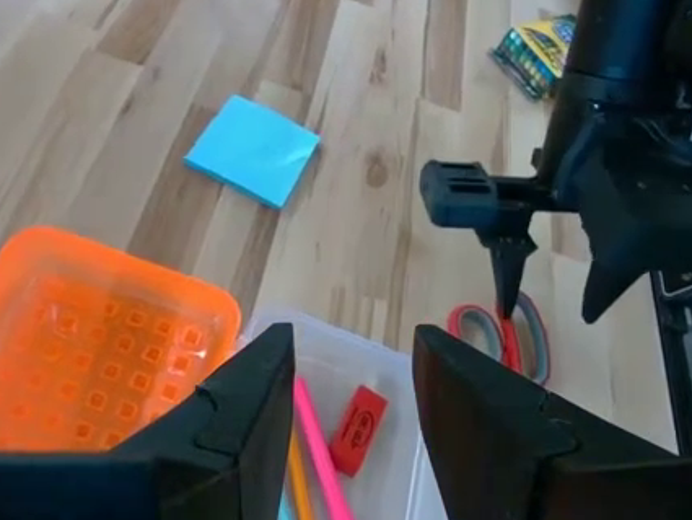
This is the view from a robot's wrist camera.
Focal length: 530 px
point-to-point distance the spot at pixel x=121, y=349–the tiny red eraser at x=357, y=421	6 in
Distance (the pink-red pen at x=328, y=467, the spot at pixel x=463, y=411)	9 in
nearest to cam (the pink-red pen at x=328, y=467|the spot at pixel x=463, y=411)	The spot at pixel x=463, y=411
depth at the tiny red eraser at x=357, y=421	12 in
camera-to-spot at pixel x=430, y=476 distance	13 in
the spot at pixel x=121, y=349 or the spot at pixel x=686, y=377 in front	The spot at pixel x=121, y=349
